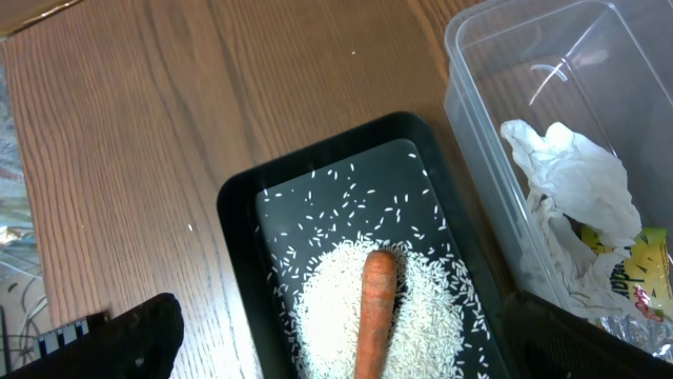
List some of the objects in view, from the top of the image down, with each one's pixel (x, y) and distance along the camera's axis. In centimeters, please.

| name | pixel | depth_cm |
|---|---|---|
| clear plastic container | [602, 70] | 26.4 |
| crumpled white tissue | [566, 173] | 25.8 |
| black tray | [344, 179] | 31.1 |
| yellow snack wrapper | [643, 278] | 25.3 |
| orange carrot | [379, 288] | 26.6 |
| white rice | [425, 336] | 28.0 |

